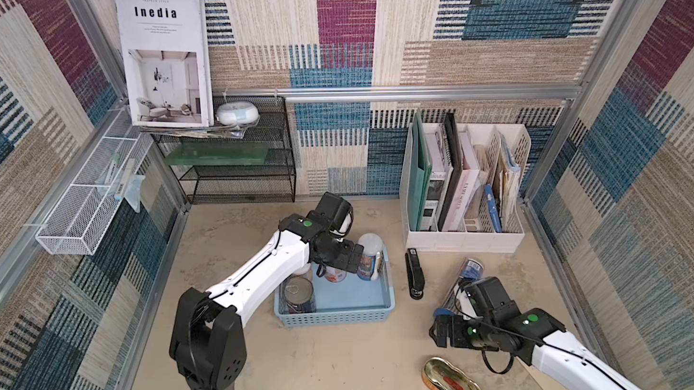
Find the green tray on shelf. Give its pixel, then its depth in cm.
(226, 153), 107.3 cm
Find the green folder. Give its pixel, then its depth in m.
(420, 166), 0.864 m
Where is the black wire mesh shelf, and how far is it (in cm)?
(272, 181), 121.4 cm
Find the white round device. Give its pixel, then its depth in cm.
(243, 112), 88.3 cm
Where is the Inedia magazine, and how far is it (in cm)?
(167, 50), 78.1 cm
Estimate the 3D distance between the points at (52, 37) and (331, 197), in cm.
64.3
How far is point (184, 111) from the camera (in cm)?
81.7
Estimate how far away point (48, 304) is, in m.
0.704
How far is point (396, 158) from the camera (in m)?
1.162
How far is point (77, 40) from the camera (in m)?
0.793
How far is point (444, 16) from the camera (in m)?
0.830
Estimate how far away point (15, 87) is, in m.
0.633
